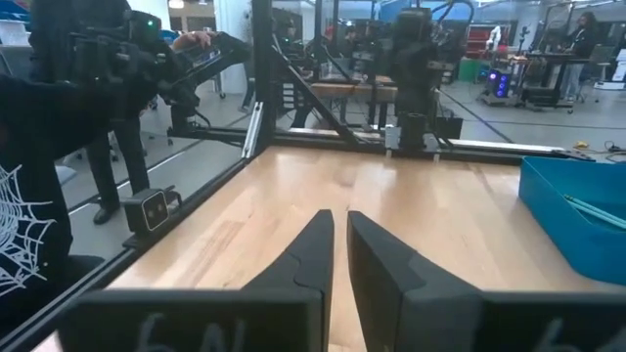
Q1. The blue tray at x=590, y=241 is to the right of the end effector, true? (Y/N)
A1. Y

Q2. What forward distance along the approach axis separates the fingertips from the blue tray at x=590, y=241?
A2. Something like 201 millimeters.

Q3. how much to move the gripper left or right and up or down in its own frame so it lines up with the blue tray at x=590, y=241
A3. It's 294 millimeters right and 134 millimeters down in the gripper's frame.

